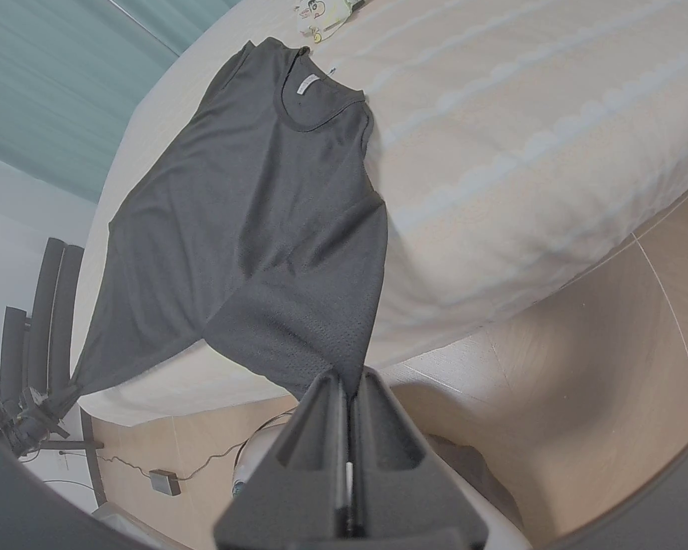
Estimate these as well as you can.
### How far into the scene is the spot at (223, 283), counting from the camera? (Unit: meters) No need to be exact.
0.25 meters.

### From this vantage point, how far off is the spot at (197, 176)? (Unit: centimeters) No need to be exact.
33 centimeters.

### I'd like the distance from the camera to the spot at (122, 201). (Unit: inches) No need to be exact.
21 inches.

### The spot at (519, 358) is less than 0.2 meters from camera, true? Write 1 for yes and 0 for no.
0

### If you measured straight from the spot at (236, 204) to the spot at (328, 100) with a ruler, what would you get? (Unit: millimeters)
152 millimeters.

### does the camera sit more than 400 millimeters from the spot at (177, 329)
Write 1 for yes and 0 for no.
0

